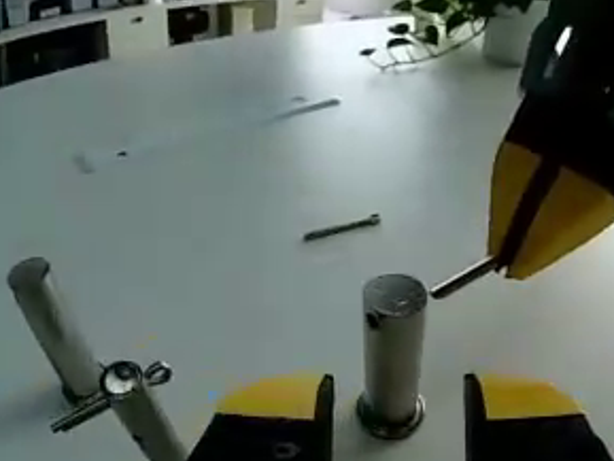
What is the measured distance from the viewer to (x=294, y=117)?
47.1 cm

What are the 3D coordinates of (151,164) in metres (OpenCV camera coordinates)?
(-0.140, -0.055, 0.384)

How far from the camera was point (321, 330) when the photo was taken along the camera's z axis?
21.2 centimetres

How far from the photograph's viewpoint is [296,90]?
566 mm

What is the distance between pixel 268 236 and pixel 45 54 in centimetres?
485.7

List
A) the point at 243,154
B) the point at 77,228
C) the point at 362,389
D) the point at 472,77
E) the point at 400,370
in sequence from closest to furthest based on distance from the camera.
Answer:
the point at 400,370
the point at 362,389
the point at 77,228
the point at 243,154
the point at 472,77

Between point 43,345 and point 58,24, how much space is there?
339.1 cm

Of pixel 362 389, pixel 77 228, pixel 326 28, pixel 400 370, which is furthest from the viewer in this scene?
pixel 326 28

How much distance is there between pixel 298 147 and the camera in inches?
15.77

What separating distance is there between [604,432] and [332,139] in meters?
0.339

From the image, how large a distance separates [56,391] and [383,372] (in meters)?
0.150

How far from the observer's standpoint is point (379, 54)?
757 mm

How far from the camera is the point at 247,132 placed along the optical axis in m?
0.440

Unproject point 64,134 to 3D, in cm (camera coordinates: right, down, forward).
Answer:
(-29.0, -10.1, 46.8)

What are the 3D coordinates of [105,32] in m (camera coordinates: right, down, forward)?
(-1.332, -1.179, 2.457)

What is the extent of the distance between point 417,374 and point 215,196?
22.3 centimetres

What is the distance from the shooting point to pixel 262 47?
85.8cm

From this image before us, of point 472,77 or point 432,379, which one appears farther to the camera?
point 472,77

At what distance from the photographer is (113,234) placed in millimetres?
290

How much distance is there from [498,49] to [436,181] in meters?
0.523

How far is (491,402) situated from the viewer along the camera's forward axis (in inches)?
3.60

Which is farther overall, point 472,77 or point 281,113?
point 472,77

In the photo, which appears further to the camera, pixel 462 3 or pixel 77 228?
pixel 462 3
